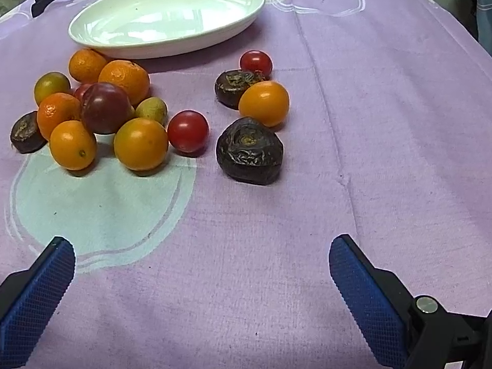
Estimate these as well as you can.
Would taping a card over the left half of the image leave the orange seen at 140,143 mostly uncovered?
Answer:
no
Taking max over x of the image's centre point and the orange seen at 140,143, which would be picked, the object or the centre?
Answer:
the centre
